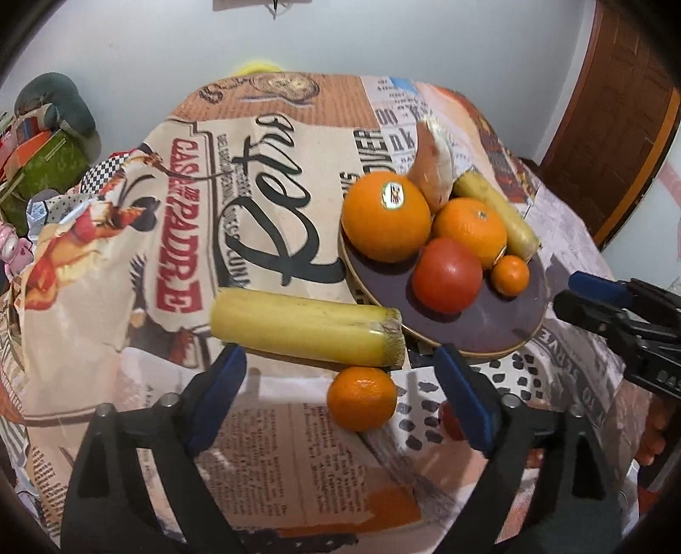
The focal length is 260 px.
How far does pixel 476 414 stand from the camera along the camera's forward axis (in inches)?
2.65

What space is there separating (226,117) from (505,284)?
0.396 meters

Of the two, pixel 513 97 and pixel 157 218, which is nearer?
pixel 157 218

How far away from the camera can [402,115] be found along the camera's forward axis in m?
0.362

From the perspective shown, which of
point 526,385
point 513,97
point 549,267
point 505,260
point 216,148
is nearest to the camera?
point 526,385

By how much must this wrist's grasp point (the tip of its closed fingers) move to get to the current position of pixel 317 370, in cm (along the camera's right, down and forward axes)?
(-1.4, 2.3, 2.0)

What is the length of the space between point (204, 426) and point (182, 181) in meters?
0.268

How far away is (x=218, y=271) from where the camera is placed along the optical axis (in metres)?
0.182

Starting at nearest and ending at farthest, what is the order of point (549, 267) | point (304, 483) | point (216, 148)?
point (304, 483), point (549, 267), point (216, 148)

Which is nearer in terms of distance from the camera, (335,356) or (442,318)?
(335,356)

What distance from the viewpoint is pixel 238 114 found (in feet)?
1.007

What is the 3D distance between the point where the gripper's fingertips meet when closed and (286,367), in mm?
44

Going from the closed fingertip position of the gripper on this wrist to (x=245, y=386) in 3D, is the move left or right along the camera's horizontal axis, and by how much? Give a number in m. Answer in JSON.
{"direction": "left", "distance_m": 0.057}

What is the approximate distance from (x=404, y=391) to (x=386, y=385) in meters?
0.029

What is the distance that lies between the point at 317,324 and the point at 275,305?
0.025 metres

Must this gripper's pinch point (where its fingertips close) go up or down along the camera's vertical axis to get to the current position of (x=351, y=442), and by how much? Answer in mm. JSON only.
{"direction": "down", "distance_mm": 57}

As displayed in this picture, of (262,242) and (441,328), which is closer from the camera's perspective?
(441,328)

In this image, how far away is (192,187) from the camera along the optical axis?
23.8 cm

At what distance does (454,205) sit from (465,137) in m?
0.260

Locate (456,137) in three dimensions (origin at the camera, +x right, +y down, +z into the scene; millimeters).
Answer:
(182, -218, 344)

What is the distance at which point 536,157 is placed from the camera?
5.201 feet

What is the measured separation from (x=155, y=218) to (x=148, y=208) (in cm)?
2.3

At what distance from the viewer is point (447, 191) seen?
0.173 m

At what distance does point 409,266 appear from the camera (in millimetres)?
199

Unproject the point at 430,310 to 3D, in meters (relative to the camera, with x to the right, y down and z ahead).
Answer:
(0.062, 0.025, 0.172)

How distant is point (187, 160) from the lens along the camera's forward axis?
0.843 feet

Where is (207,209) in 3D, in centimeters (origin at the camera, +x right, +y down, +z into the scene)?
(-13.0, -6.4, 22.5)
